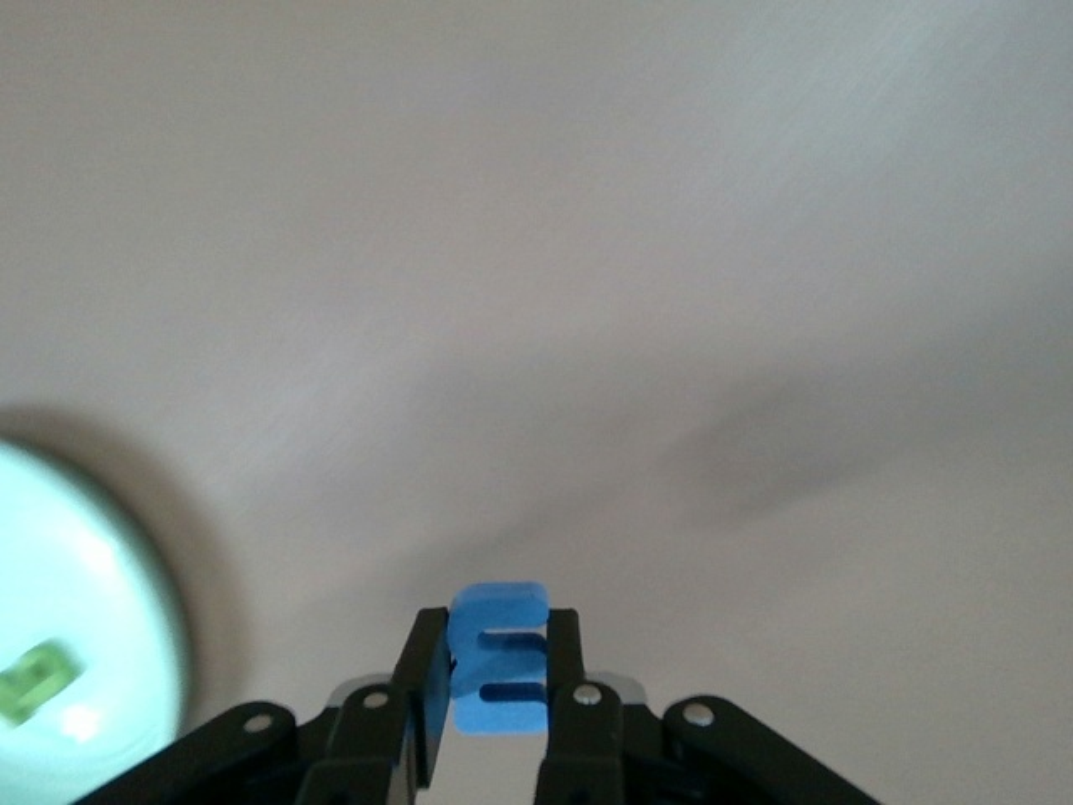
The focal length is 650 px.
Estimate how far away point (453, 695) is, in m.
0.15
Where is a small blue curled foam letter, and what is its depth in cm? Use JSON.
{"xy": [497, 644], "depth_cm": 14.9}
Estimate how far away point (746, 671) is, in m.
0.25
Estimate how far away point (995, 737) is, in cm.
23.6
